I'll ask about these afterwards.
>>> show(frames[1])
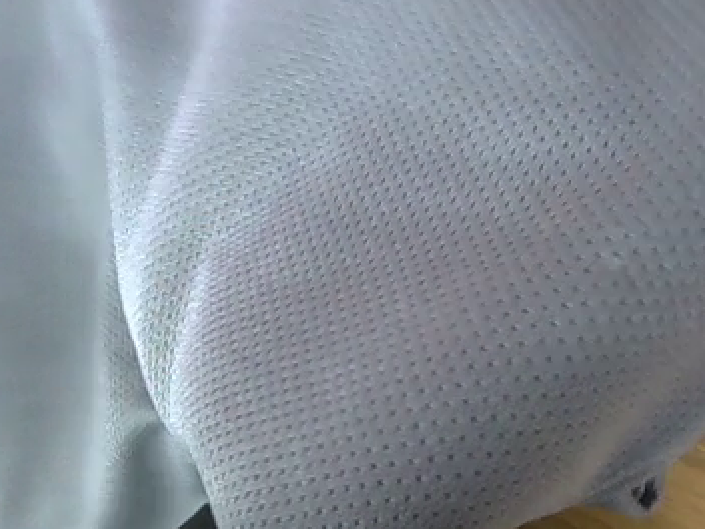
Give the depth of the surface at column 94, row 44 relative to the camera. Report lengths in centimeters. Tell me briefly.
The depth is 16.3 centimetres.
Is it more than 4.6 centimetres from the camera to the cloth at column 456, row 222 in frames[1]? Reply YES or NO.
YES
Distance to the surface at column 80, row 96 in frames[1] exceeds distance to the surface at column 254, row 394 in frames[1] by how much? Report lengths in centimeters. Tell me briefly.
Roughly 8.2 centimetres farther from the camera.
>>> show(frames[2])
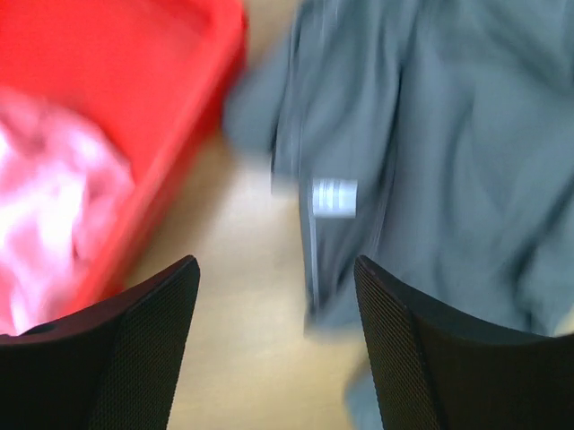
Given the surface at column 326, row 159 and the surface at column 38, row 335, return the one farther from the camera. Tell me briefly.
I think the surface at column 326, row 159.
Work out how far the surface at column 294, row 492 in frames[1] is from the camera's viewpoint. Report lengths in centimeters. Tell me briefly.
It's about 8.7 centimetres away.
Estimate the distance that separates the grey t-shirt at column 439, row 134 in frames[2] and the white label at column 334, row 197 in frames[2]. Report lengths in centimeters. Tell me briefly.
I get 7.9 centimetres.
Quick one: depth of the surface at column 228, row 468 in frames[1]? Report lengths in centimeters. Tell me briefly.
Looks like 9.2 centimetres.
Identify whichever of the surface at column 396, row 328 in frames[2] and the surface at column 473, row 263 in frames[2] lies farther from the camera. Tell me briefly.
Probably the surface at column 473, row 263 in frames[2].
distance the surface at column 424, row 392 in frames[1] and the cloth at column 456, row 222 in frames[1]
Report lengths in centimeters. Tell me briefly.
They're about 2.4 centimetres apart.
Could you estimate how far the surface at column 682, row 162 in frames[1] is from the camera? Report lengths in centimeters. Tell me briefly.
About 9.5 centimetres from the camera.
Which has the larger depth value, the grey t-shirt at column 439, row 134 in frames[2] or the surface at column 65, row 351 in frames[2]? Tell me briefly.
The more distant is the grey t-shirt at column 439, row 134 in frames[2].
